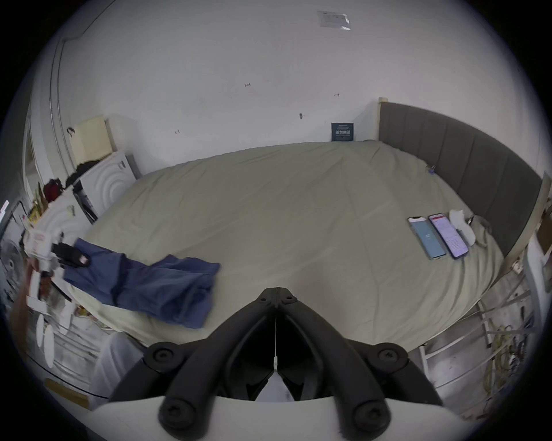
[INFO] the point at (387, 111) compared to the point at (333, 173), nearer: point at (333, 173)
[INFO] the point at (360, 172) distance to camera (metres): 0.577
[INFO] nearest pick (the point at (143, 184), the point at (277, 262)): point at (277, 262)
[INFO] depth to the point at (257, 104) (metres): 0.949
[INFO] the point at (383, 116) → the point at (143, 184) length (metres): 1.757
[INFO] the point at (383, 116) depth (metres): 0.810
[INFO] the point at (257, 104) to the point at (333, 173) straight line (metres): 0.809
